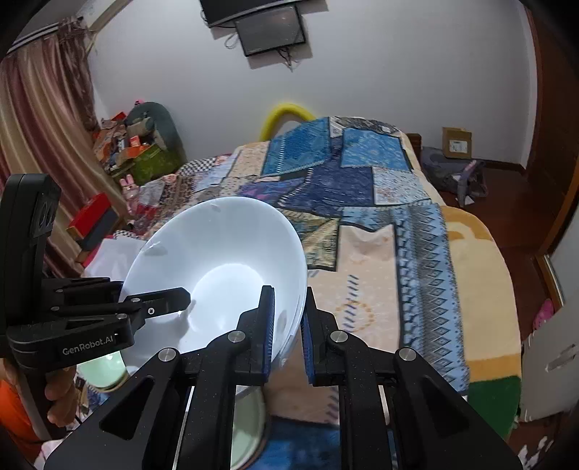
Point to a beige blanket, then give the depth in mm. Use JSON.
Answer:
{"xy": [409, 289], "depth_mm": 267}

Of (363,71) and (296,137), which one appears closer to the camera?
(296,137)

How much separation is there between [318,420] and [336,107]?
1563mm

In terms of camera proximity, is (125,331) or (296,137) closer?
(125,331)

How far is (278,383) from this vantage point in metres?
0.22

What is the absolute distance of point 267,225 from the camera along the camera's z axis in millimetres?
149

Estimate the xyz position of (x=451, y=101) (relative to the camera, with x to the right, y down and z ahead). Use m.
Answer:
(1.166, -0.960, 0.981)

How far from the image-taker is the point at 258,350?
0.08m

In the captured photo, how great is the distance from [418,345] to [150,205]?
1.16m

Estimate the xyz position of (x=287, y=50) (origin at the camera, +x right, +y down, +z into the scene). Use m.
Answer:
(0.031, -1.189, 1.023)

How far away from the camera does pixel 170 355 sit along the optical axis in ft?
0.22

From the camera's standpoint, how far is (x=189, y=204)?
674mm

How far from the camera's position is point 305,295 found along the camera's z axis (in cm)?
10.2

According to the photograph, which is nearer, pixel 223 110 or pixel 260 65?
pixel 260 65

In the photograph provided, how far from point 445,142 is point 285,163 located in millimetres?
1077

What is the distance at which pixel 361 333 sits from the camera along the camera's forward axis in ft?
0.77

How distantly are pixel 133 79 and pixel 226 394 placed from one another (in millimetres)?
2180

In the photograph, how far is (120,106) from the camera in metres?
1.36
